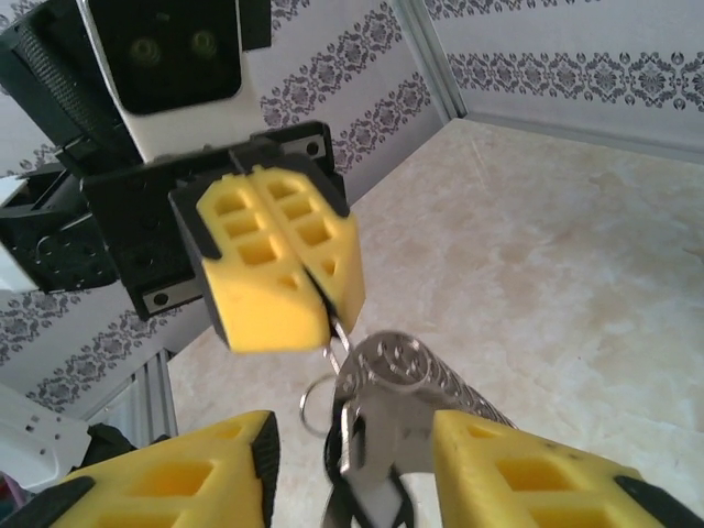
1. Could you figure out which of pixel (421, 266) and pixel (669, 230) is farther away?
pixel (421, 266)
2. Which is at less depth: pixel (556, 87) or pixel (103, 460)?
pixel (103, 460)
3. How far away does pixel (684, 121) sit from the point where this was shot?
50.0 cm
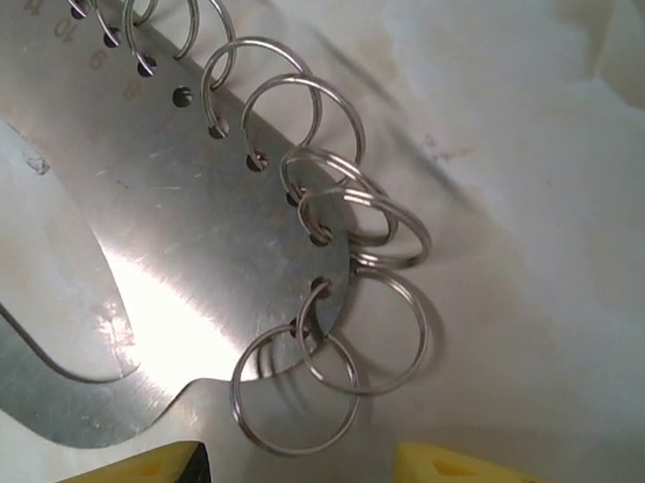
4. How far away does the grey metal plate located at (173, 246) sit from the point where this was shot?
10.6 cm
